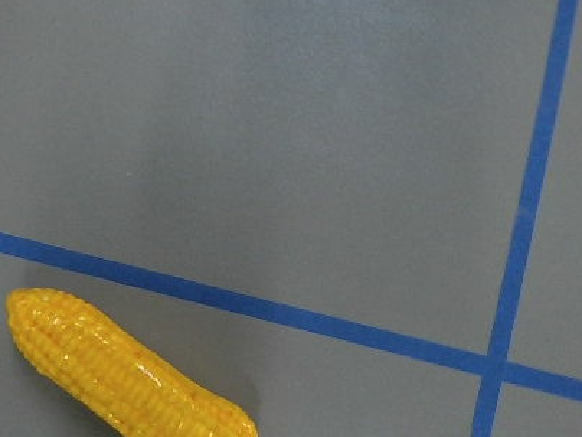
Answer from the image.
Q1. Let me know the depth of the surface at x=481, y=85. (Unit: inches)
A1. Approximately 13.6 inches

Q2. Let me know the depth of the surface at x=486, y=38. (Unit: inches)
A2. Approximately 13.7 inches

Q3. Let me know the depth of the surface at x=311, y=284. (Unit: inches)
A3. Approximately 13.1 inches

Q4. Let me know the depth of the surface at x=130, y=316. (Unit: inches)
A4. Approximately 12.8 inches

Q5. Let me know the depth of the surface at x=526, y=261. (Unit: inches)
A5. Approximately 13.3 inches

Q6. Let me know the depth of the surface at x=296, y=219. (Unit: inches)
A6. Approximately 13.2 inches

